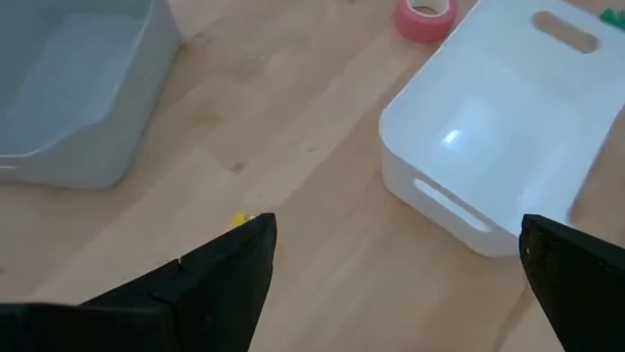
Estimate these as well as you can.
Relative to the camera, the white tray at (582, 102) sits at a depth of 32.9cm.
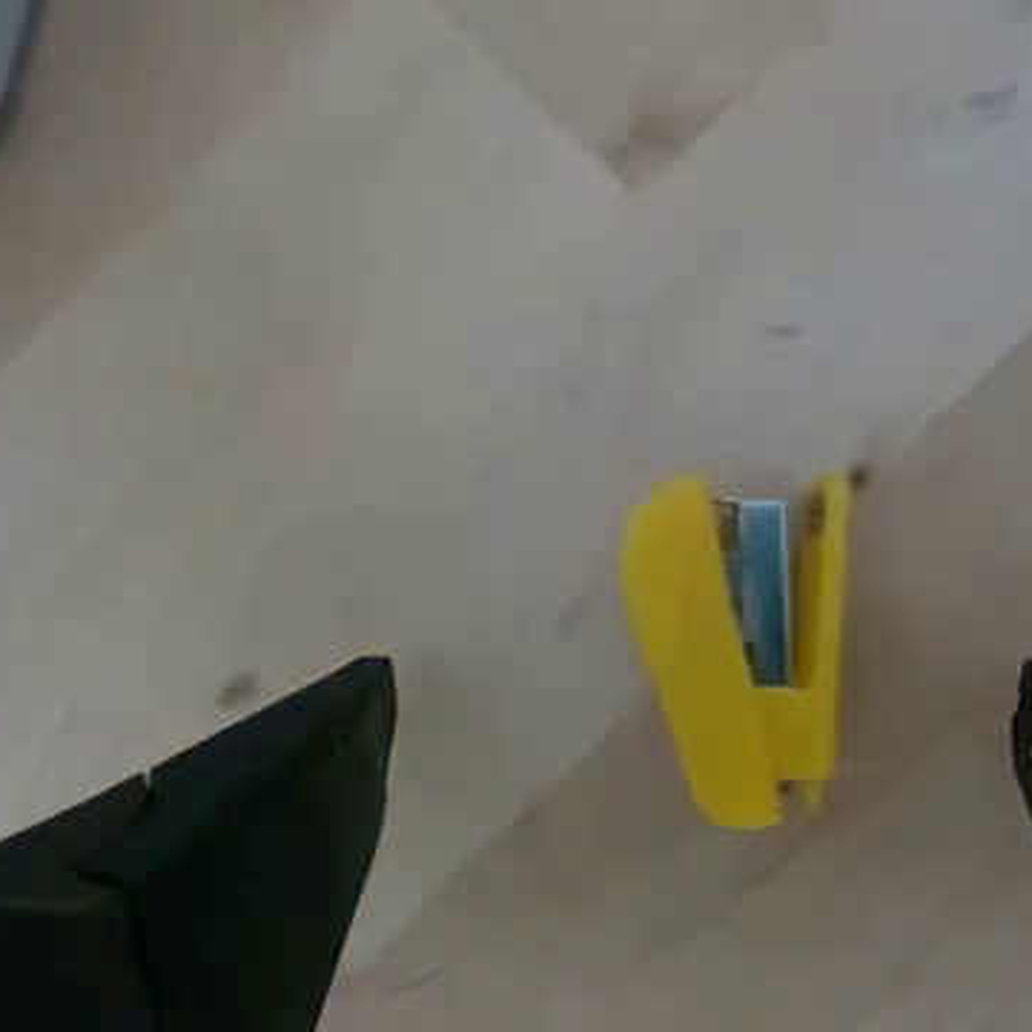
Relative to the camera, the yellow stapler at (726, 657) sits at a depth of 9.9cm.
